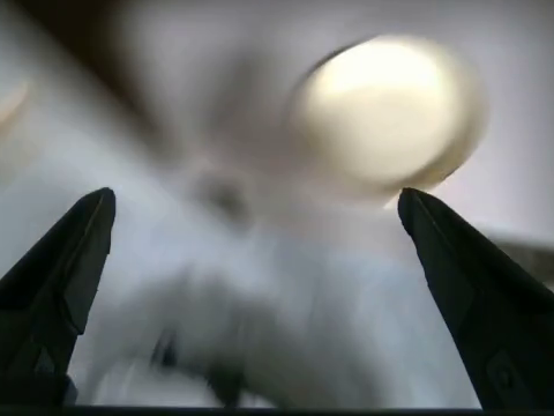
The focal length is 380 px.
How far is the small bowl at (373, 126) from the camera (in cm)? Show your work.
Real size ≈ 15.4 cm
Opposite edges: (323, 165), (460, 61)
Apparent size = √((460 − 323)² + (165 − 61)²) = 172 px
Depth = focal length × real size / apparent size = 380 × 15.4 / 172 = 34.0 cm
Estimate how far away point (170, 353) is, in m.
0.78
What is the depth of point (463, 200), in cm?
30.9
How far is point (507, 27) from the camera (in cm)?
33.3
